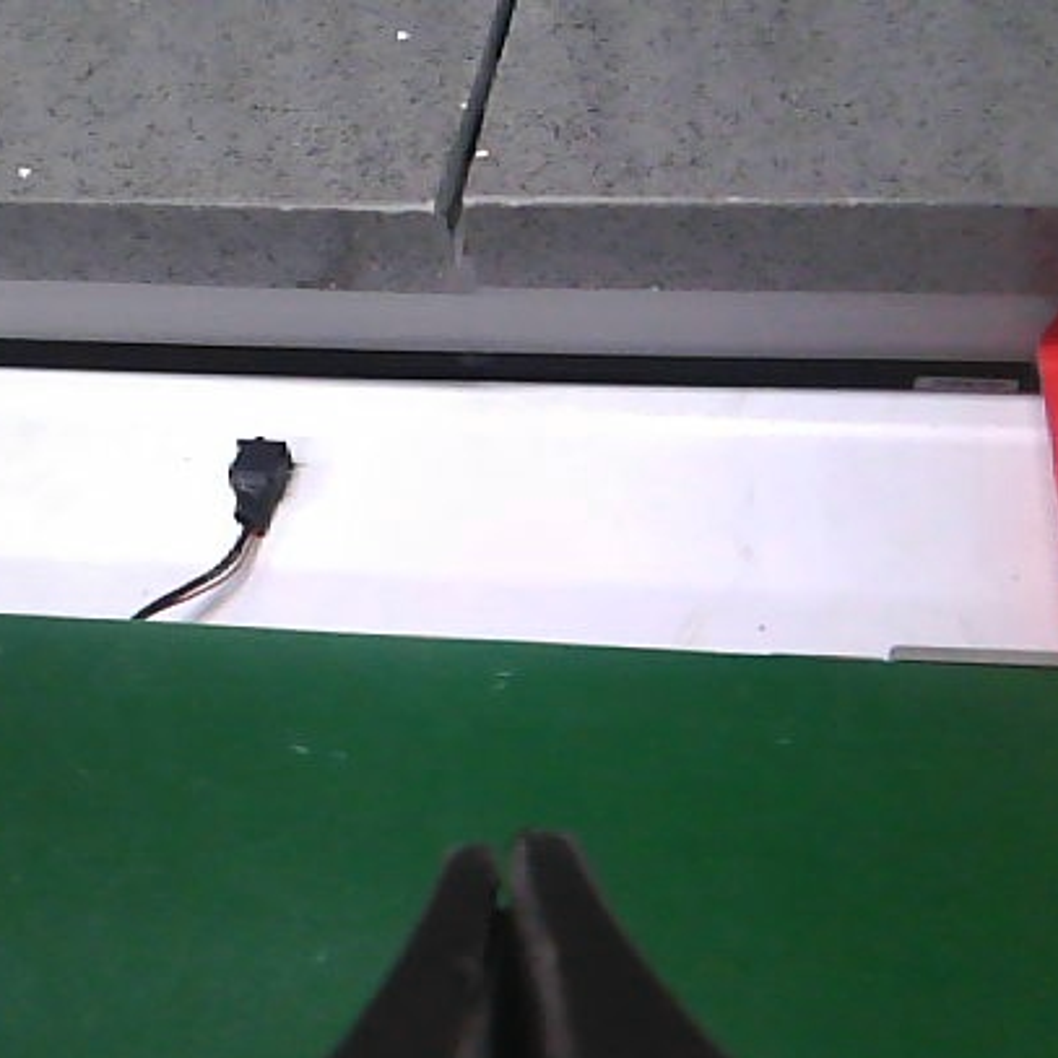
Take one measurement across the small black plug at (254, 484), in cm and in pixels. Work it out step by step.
True size ≈ 3.7 cm
Edge pixels: (239, 523), (272, 441)
Size in the image = sqrt((272 - 239)^2 + (523 - 441)^2) = 88 px
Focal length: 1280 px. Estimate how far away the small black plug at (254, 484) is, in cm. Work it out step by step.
Distance from the camera = focal length * true size / size in the image = 1280 * 3.7 / 88 = 53.8 cm
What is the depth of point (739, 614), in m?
0.45
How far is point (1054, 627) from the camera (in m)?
0.44
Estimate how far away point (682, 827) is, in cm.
33.4
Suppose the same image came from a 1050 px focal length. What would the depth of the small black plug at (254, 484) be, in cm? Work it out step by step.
Distance from the camera = focal length * true size / size in the image = 1050 * 3.7 / 88 = 44.1 cm
